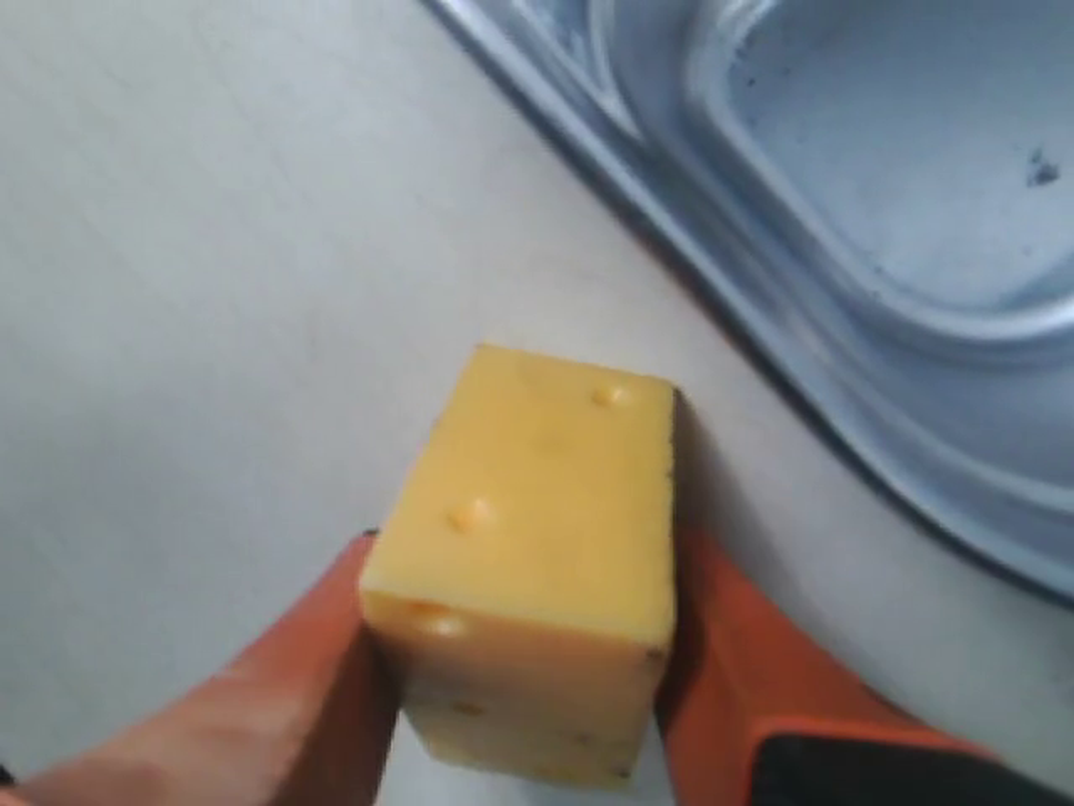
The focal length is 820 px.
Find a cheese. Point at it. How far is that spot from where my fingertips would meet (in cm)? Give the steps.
Where the fingertips would meet: at (530, 588), depth ≈ 12.0 cm
Cheese: at (516, 588), depth ≈ 8.8 cm
Forward = object depth − fingertip depth = 8.8 − 12.0 = -3.2 cm
Right of the fingertips ≈ -0.1 cm
Down from the fingertips ≈ -0.9 cm
Straight-line distance = √(forward² + right² + down²) = √((-3.2)² + (-0.1)² + (-0.9)²) = 3.3 cm
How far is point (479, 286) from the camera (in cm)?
13.1
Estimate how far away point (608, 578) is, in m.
0.089
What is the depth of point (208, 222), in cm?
13.8
